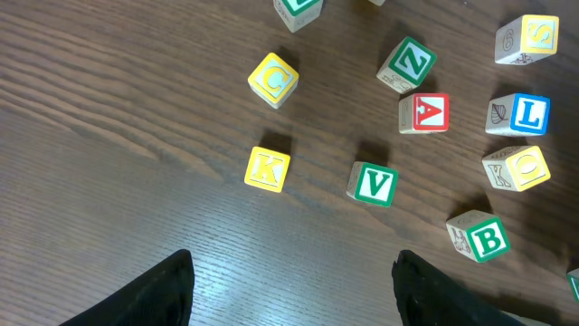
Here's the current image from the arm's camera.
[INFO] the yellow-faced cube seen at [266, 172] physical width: 30 mm
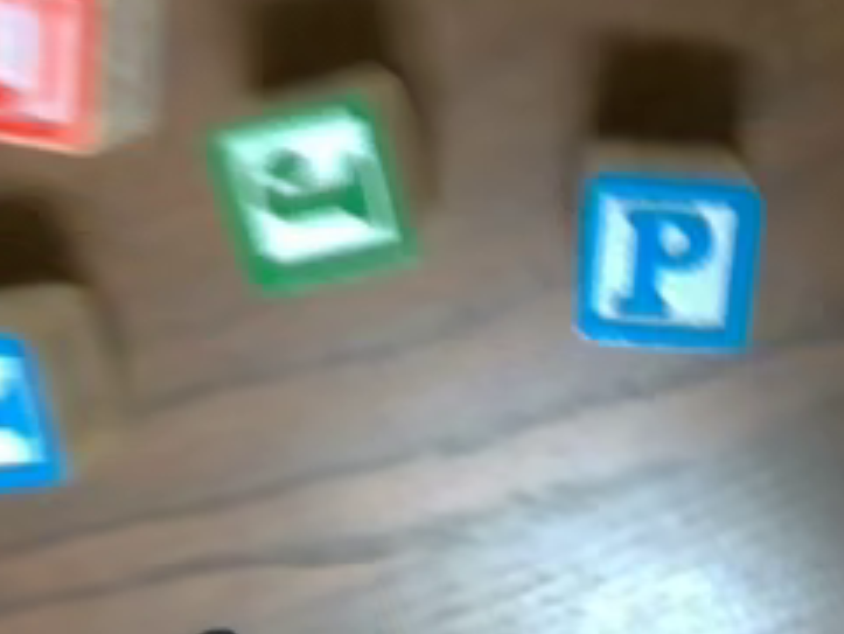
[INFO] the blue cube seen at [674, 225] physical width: 31 mm
